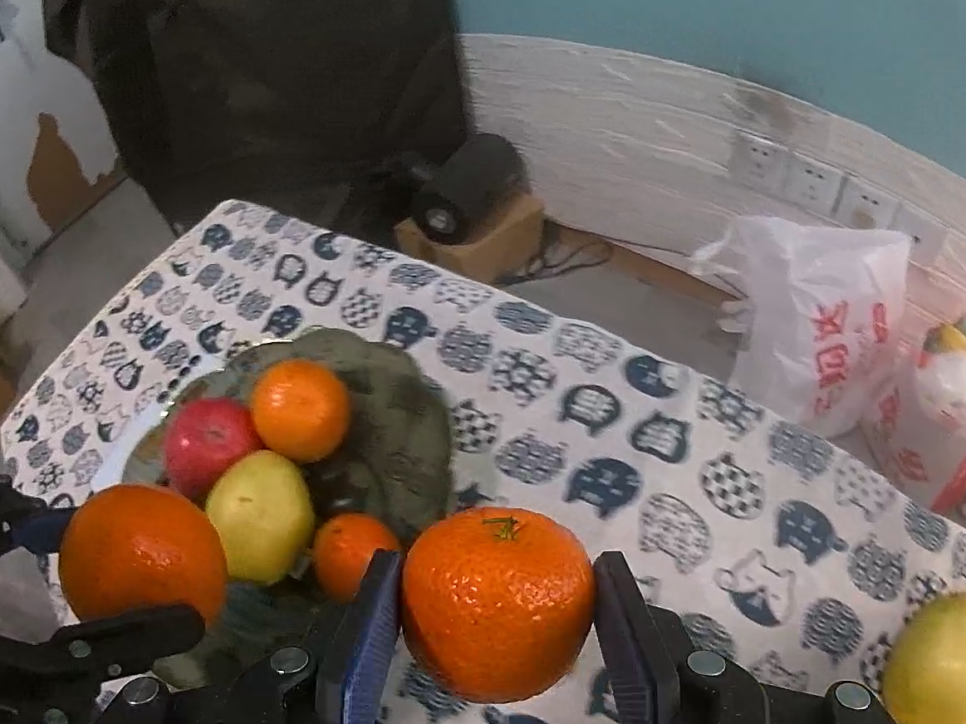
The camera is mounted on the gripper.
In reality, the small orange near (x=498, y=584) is 4 cm wide.
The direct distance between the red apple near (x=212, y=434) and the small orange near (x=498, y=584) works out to 26 cm.
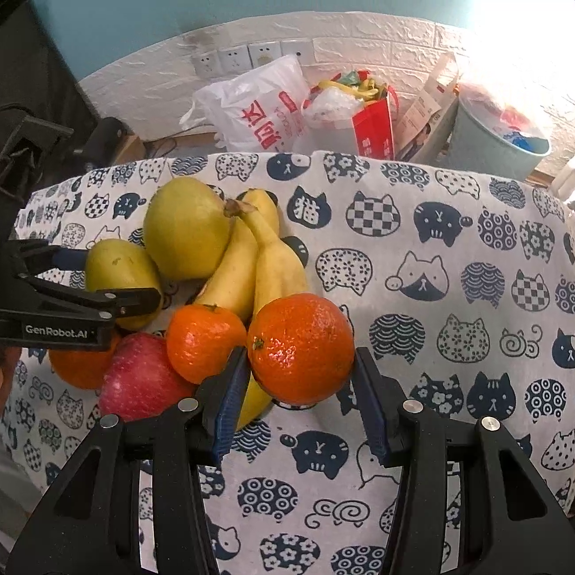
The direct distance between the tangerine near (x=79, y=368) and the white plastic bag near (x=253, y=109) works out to 61 cm.
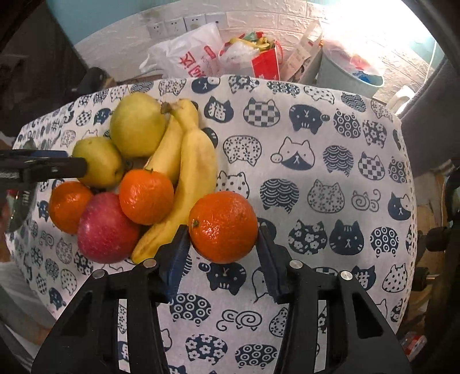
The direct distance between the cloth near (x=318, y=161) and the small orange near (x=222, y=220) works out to 14 cm.
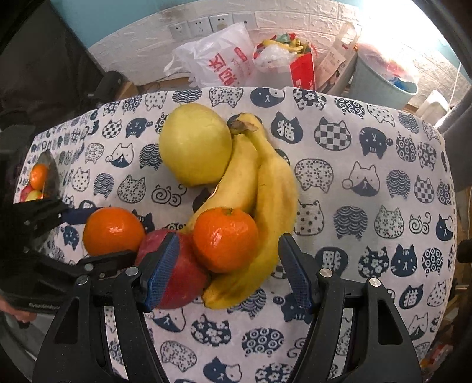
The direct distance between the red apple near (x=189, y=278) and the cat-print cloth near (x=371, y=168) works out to 21 cm.
